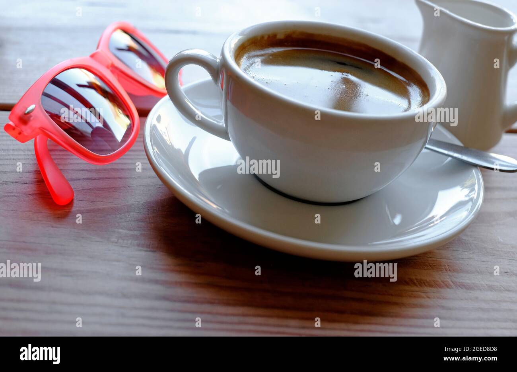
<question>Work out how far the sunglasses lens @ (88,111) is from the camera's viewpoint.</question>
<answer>384 millimetres</answer>
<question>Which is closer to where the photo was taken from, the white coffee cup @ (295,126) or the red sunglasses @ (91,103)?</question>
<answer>the white coffee cup</answer>
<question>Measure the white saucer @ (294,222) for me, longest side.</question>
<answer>154 millimetres</answer>
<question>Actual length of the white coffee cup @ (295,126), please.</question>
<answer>120 millimetres</answer>
